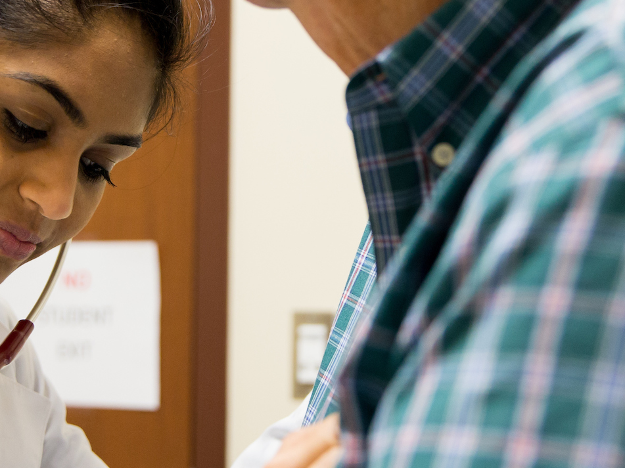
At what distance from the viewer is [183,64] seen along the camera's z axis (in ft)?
4.47

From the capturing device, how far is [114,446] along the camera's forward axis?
1.94 metres

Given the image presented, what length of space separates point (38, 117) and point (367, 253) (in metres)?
0.40

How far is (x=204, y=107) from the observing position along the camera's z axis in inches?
75.0

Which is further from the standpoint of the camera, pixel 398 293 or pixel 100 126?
pixel 100 126

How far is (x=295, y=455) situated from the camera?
672mm

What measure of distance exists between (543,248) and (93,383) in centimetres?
160

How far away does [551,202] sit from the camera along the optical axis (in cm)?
45

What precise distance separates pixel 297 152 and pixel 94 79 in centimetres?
72

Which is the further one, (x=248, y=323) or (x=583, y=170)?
(x=248, y=323)

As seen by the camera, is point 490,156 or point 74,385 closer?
point 490,156

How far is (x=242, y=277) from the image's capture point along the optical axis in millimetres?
1877

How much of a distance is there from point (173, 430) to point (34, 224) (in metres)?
0.78

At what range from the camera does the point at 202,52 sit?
1.88 metres

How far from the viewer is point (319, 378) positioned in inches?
36.1

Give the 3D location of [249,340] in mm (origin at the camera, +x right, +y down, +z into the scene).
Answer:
(-100, 168, 1870)

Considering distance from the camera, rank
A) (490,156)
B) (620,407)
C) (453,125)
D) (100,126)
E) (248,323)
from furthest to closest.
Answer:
1. (248,323)
2. (100,126)
3. (453,125)
4. (490,156)
5. (620,407)

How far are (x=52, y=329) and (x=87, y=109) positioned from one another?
0.90m

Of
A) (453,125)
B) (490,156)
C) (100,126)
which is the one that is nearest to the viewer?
(490,156)

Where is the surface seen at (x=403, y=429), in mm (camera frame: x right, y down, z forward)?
(36, 77, 474)

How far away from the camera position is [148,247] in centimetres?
194

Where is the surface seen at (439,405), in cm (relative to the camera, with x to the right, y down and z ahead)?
(5, 7, 46)

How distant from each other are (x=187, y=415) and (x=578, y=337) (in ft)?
4.96
